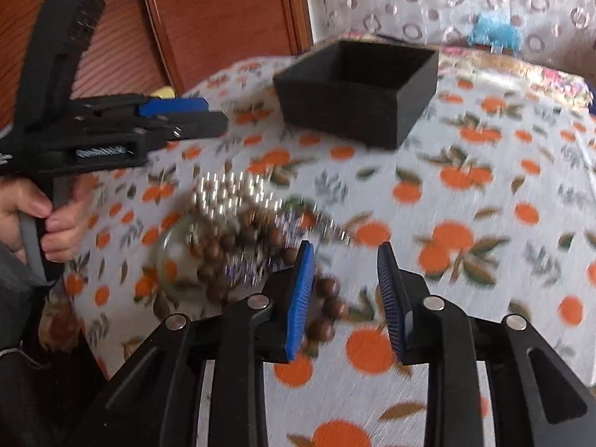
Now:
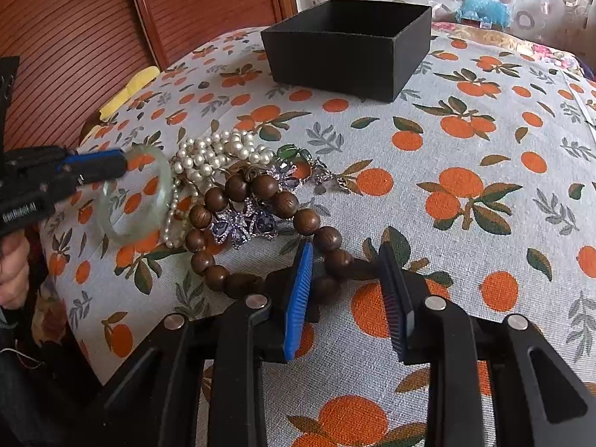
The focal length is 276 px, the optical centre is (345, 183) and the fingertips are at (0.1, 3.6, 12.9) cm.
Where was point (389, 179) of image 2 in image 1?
[387, 232]
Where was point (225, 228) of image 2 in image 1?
[237, 272]
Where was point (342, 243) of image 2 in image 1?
[340, 292]
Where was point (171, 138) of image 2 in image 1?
[186, 174]
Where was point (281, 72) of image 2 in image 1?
[291, 116]
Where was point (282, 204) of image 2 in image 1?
[289, 256]
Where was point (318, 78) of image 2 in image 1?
[327, 124]
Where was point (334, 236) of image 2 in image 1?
[334, 285]
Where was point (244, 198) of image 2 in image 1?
[255, 244]
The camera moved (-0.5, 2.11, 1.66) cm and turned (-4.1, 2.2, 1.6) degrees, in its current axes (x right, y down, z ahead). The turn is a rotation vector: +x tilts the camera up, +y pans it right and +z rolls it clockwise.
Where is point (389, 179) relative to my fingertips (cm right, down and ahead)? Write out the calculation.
Match in image 1: (387, 232)
Lens distortion: small
Without the rotation = (387, 232) rotated by (4.1, -2.2, -1.6) degrees = (377, 211)
Disparity in y = 211 - 179 = 32 px
Pixels from centre = 211 - 183 = 28 px
Depth = (focal length * move down - pixels from centre * move ahead) / disparity = (276 * 2.11 - 28 * 1.66) / 32 = (582.36 - 46.48) / 32 = 535.88 / 32 = 16.7 cm
Right of the camera = (x - centre x) * depth / focal length = (389 - 345) * 16.7 / 276 = 2.7 cm
Down from the camera = (y - centre y) * depth / focal length = (179 - 183) * 16.7 / 276 = -0.2 cm
From the fingertips = (right, down, depth) - fingertips = (2.7, -0.2, 16.7) - (0.1, 3.6, 12.9) = (2.6, -3.8, 3.8) cm
If I closed now, would that point be between the fingertips? no
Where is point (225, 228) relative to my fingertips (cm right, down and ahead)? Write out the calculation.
Match in image 1: (237, 272)
Lens distortion: too large to triangulate
Depth by eye ~ 13.2 cm
Right of the camera ~ -6.2 cm
Down from the camera ~ 2.3 cm
From the fingertips = (right, down, depth) - fingertips = (-6.2, 2.3, 13.2) - (0.1, 3.6, 12.9) = (-6.3, -1.3, 0.3) cm
If I closed now, would that point be between the fingertips? no
